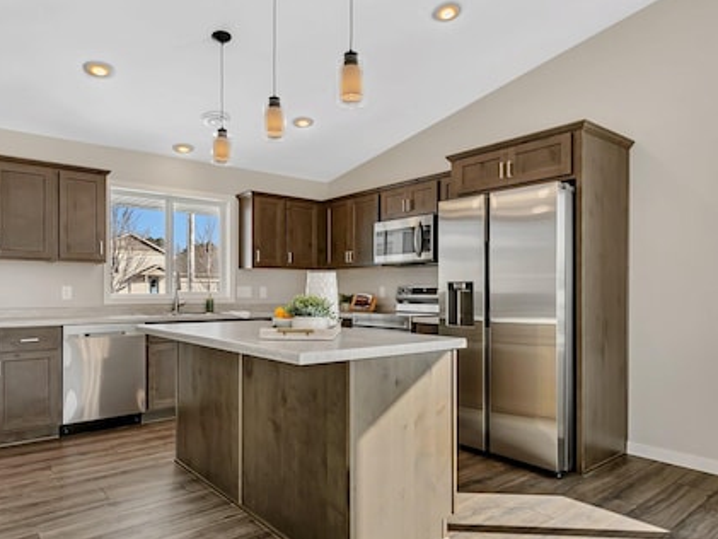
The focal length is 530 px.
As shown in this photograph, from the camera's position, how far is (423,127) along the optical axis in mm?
5283

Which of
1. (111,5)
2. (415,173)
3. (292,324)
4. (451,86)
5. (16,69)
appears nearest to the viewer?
(292,324)

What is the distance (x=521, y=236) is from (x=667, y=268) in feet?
3.40

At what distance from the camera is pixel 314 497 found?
2.27 meters

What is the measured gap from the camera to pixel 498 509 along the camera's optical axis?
283cm

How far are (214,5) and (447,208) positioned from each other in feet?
6.91

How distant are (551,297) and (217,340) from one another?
2101 mm

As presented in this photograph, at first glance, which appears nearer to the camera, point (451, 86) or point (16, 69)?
point (16, 69)

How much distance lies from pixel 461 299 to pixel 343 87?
2.09 metres

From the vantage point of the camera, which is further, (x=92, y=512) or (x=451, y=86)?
(x=451, y=86)

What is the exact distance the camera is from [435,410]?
2439mm

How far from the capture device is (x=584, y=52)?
13.3 ft

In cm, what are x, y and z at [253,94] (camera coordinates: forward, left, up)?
(435, 87, 143)

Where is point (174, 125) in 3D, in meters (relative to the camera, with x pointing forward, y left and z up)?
(4.73, 1.64, 1.28)

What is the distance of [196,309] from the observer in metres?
5.45

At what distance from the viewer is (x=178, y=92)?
13.8 feet

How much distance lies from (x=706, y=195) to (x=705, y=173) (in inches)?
5.7

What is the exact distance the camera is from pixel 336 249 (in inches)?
237

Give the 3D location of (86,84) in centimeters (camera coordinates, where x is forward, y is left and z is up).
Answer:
(396, 204, 138)

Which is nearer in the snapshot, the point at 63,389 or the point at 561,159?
the point at 561,159

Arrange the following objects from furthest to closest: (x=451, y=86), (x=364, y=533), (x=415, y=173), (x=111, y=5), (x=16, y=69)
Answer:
(x=415, y=173)
(x=451, y=86)
(x=16, y=69)
(x=111, y=5)
(x=364, y=533)

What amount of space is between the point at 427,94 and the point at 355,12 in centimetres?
135

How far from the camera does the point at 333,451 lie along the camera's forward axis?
2.17 metres
